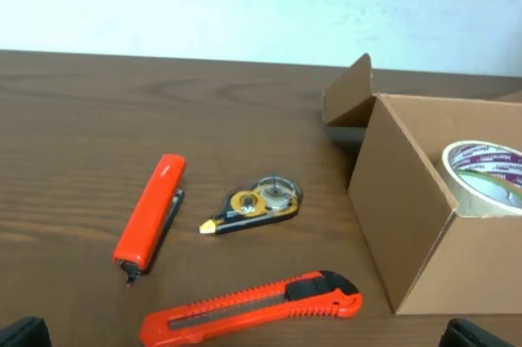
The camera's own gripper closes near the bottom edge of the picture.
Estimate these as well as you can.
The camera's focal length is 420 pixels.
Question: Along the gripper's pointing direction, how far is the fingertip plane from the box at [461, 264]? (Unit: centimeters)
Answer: Close to 13.7 cm.

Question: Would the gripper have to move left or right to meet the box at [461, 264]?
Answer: For the box at [461, 264], it's right.

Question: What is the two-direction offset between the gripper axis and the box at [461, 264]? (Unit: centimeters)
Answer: Shift 13.3 cm to the right and 7.7 cm down.

